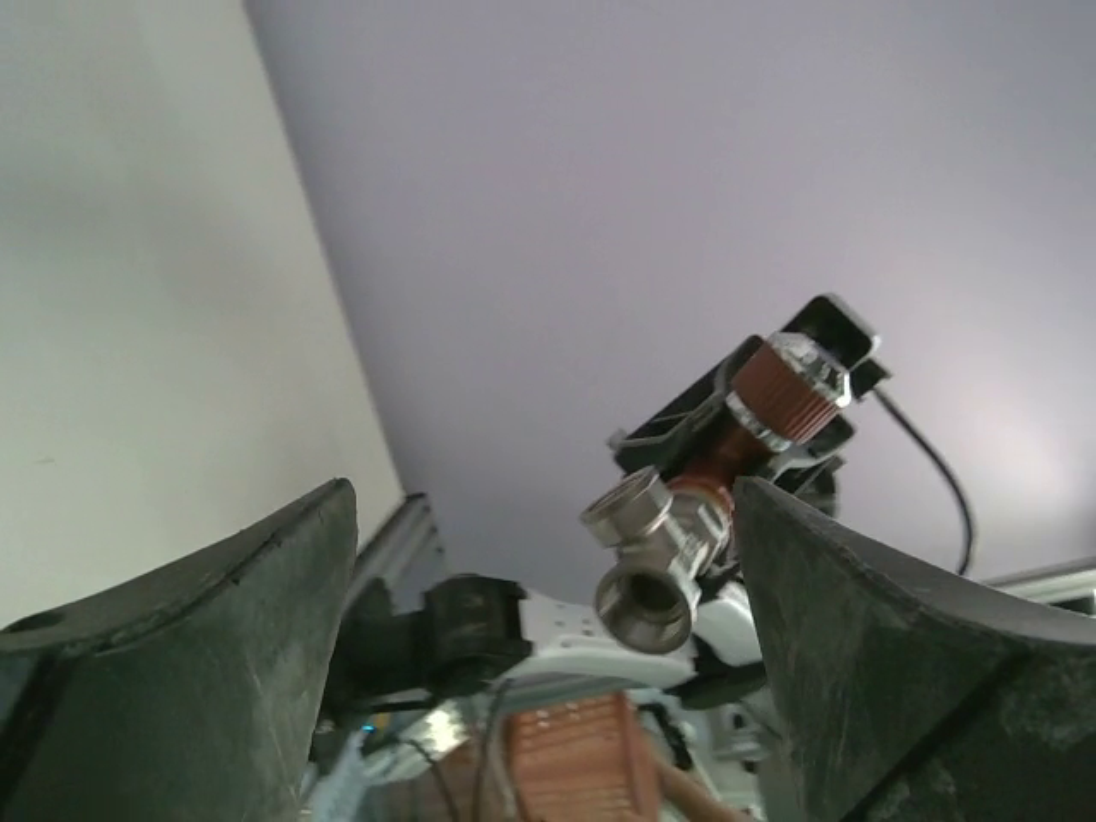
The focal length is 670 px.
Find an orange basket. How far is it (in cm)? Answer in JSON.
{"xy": [579, 754], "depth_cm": 89.1}
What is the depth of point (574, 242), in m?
0.79
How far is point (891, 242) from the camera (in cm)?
75.5
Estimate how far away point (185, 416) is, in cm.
44.1
